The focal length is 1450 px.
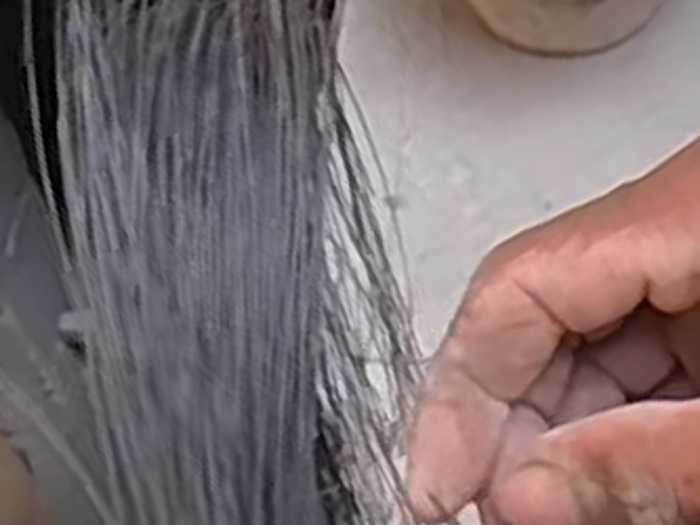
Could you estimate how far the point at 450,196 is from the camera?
1023 millimetres

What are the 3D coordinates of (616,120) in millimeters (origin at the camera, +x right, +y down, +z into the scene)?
(192, -102, 1026)

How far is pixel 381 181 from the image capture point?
1.040m

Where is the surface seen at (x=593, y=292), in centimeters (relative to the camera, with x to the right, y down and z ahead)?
(4.3, 0.6, 25.4)

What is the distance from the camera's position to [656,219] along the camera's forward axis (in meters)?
0.248

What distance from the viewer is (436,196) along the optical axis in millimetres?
1025

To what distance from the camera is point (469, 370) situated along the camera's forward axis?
0.263m

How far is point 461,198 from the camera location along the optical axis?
1022 mm

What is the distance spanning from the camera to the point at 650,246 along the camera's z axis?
247mm

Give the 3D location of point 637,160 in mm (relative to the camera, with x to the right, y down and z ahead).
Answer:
(205, -72, 1014)

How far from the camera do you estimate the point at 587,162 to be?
101.3cm

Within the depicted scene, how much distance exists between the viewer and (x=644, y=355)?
29.2 centimetres
